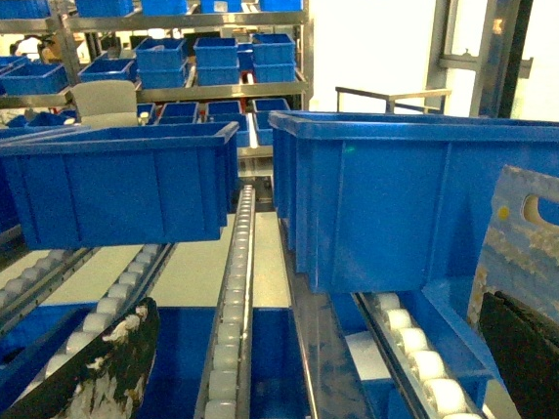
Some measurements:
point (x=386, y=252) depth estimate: 15.3 in
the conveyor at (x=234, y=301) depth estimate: 18.0 in
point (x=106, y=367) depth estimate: 2.9 in
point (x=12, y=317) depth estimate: 18.9 in
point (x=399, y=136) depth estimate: 13.7 in
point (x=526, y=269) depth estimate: 10.7 in
